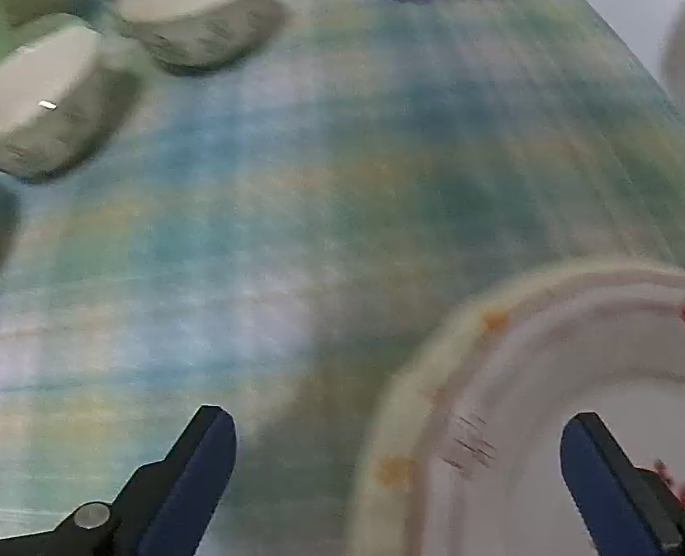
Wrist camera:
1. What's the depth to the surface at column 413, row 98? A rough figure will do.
Its depth is about 32 cm.
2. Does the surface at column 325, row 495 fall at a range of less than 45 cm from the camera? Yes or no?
Yes.
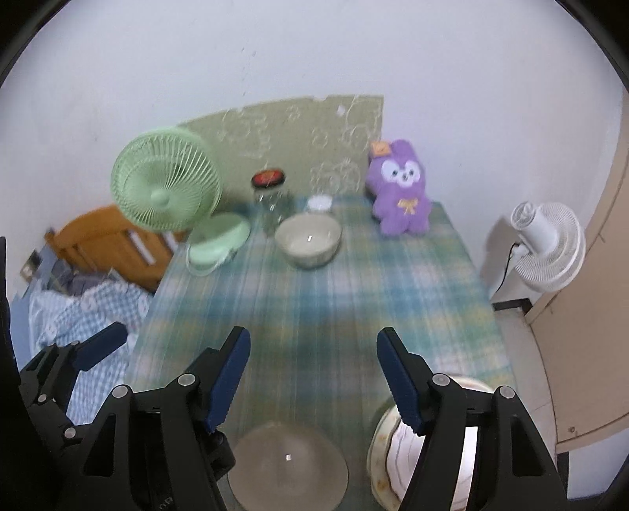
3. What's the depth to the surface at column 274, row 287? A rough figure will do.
Its depth is about 46 cm.
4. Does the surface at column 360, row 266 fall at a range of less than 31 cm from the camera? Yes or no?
No.
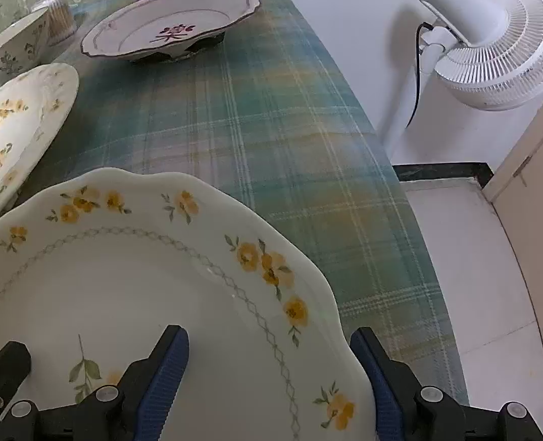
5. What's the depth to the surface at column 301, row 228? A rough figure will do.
Its depth is about 15 cm.
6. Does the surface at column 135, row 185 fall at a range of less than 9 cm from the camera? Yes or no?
No.
